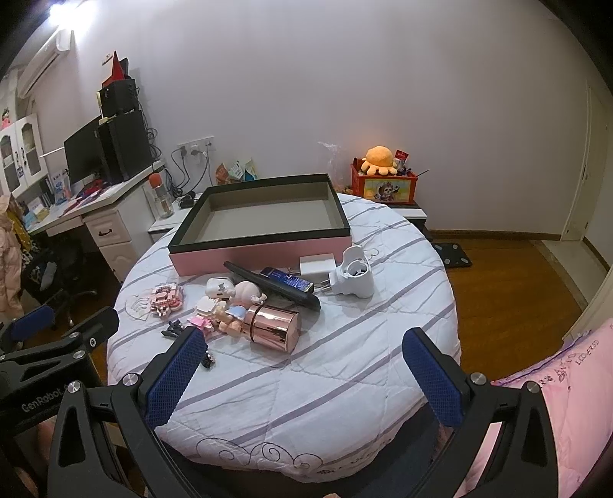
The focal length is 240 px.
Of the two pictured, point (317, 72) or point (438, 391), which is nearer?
point (438, 391)

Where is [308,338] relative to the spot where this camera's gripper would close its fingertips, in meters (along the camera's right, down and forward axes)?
(0.006, 0.049, 0.128)

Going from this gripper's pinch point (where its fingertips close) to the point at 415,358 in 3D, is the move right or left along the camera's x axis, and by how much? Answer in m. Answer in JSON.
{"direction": "right", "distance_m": 0.050}

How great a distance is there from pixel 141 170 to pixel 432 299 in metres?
1.430

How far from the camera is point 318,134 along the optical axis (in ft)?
3.744

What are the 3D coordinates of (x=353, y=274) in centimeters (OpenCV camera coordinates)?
(6.8, 1.6, 30.9)

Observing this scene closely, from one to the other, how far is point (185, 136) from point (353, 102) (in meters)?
0.970

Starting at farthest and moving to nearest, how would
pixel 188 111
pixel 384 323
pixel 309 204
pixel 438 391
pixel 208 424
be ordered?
pixel 188 111, pixel 309 204, pixel 384 323, pixel 208 424, pixel 438 391

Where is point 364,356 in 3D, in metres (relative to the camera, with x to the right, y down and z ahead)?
(0.066, 0.099, 0.232)

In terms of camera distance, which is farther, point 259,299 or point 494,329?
point 494,329

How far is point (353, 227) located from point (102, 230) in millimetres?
1214

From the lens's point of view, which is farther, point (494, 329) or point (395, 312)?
point (494, 329)

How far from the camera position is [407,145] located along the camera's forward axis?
45.14 inches

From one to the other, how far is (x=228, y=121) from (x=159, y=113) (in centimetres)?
46.3

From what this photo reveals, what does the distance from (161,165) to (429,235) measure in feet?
5.304

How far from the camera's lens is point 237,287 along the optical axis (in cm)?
28.8

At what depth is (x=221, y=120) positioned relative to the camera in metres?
1.083

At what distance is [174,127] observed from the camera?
3.562 ft

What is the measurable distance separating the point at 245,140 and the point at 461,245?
165.5 cm

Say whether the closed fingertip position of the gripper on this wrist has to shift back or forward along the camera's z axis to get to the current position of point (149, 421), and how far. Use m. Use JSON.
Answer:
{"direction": "back", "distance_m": 0.076}

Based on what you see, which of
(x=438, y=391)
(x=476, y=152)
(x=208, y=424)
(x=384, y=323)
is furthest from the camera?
(x=476, y=152)

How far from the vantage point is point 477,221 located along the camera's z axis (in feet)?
4.753

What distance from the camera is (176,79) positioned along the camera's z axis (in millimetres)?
887

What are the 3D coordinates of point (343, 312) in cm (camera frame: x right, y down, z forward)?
(5.1, 6.1, 28.2)

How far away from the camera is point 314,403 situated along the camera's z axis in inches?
7.74

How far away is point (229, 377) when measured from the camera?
22.2cm

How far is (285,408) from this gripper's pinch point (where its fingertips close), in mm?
122
